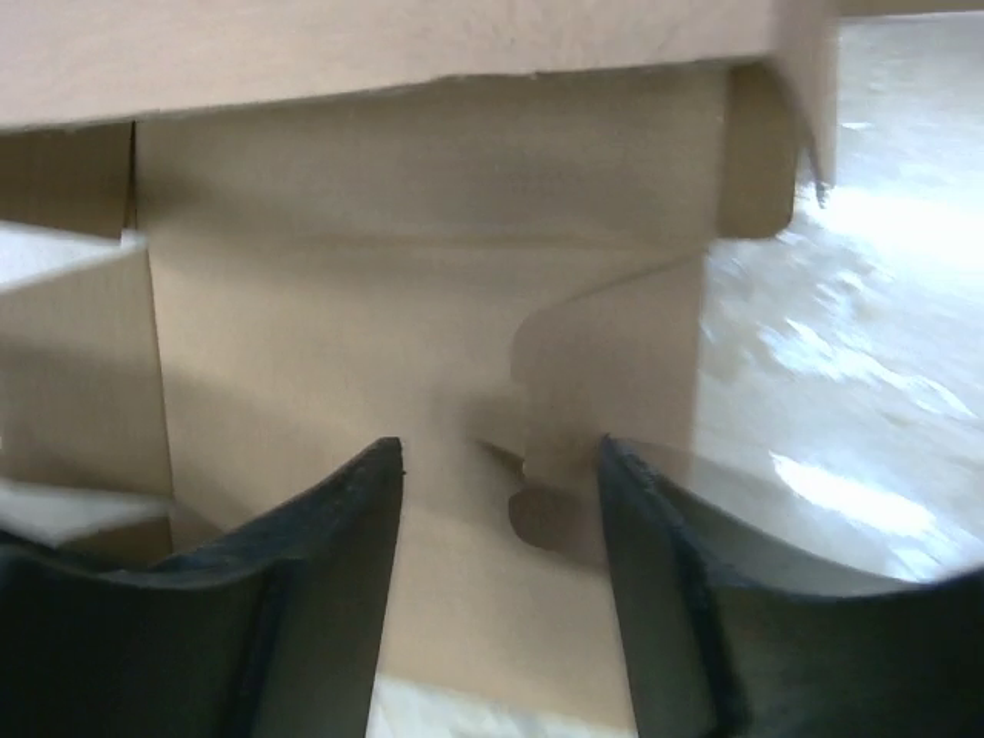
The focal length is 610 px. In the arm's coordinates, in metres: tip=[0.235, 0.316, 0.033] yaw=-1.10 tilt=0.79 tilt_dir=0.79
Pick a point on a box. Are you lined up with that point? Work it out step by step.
Box: pixel (346, 260)
Going straight down, the gripper lands at: (519, 435)
Offset right in the picture: about -0.050 m
Offset up in the picture: about 0.048 m
Picture right, in the arm's axes = (cos(yaw), sin(yaw)) = (cos(-1.10), sin(-1.10)) = (0.454, -0.891)
Picture up, in the arm's axes = (-sin(yaw), cos(yaw)) = (0.891, 0.454)
Move = offset right * picture right + offset up * picture up = -0.050 * (0.454, -0.891) + 0.048 * (0.891, 0.454) = (0.020, 0.066) m
Goal = tip + move = (0.235, 0.316) + (0.020, 0.066) = (0.255, 0.382) m
Distance to move = sqrt(0.020^2 + 0.066^2) = 0.069 m
Lined up (within 0.02 m)? 0.069 >= 0.02, so no
